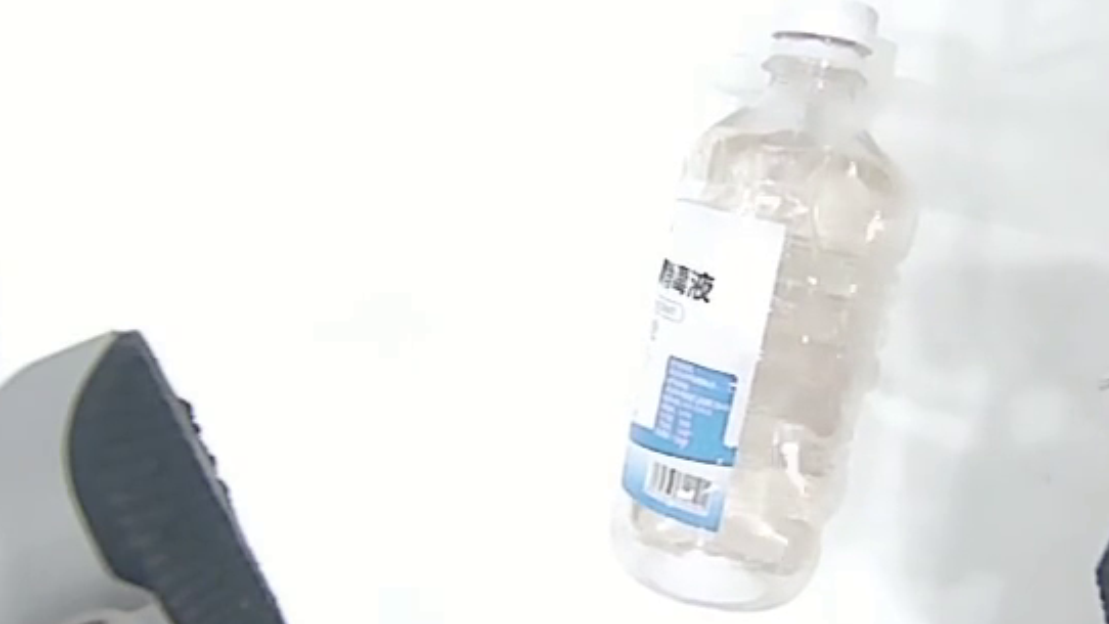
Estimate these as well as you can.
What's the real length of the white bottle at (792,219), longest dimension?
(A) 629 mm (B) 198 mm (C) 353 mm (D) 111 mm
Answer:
(B)
